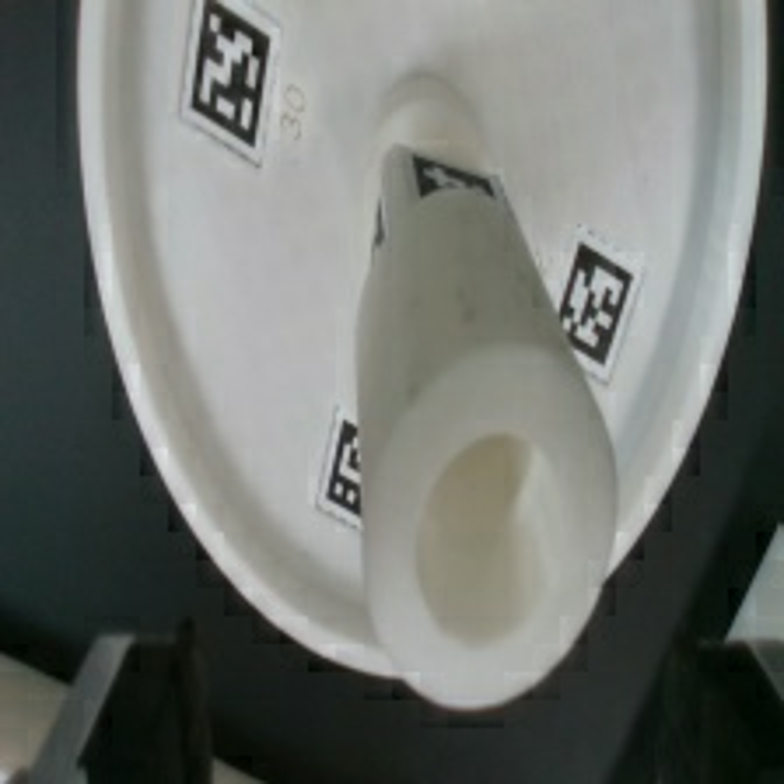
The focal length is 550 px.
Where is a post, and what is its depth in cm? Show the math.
Pixel: (474, 386)
Edges: (362, 428), (600, 419)
Size in the image = √((600 − 362)² + (428 − 419)²) = 238 px
Actual size ≈ 3.9 cm
Distance from the camera = focal length × actual size / size in the image = 550 × 3.9 / 238 = 9.0 cm
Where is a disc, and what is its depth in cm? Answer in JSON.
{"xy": [211, 316], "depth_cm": 18.9}
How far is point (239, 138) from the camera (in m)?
0.18
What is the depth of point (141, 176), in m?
0.18
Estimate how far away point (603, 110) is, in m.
0.17
